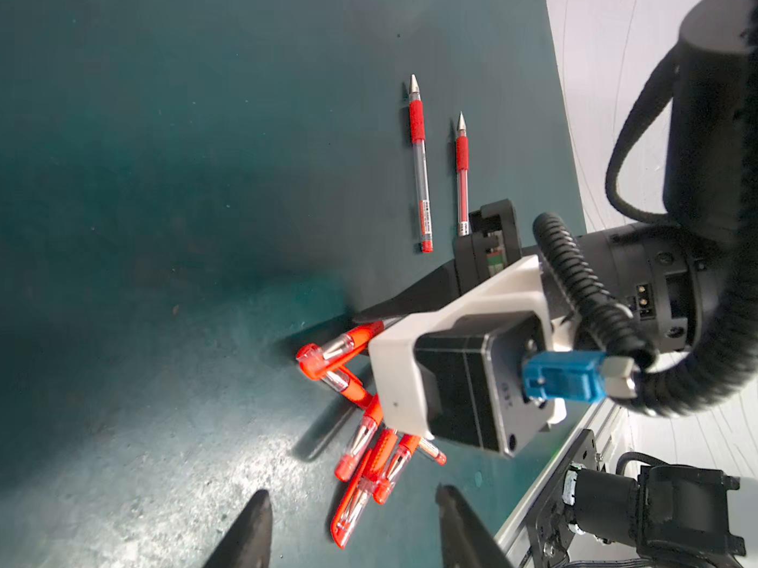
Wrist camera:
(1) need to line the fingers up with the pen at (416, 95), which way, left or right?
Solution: For the pen at (416, 95), it's right.
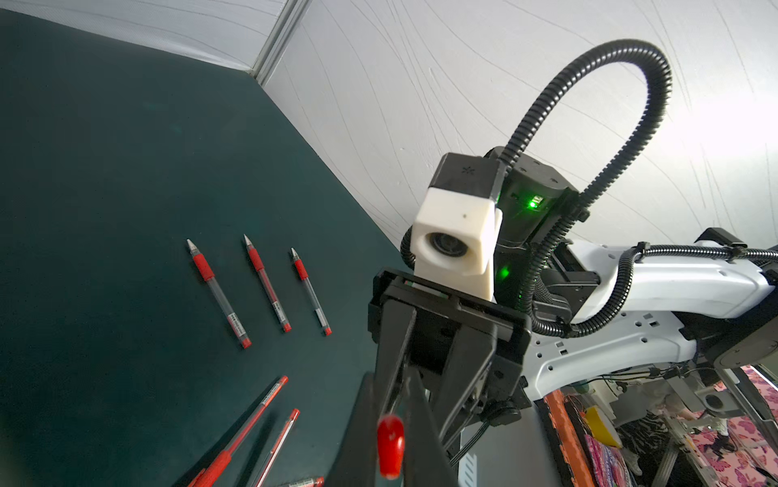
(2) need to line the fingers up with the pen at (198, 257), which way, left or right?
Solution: For the pen at (198, 257), it's left.
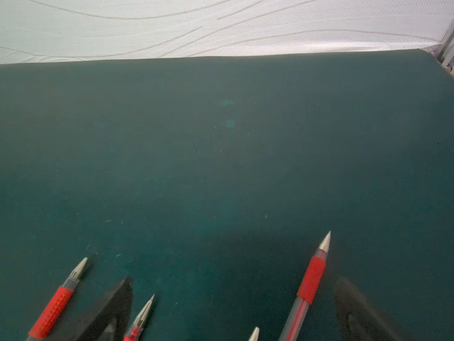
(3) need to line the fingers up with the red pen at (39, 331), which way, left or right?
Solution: For the red pen at (39, 331), it's left.
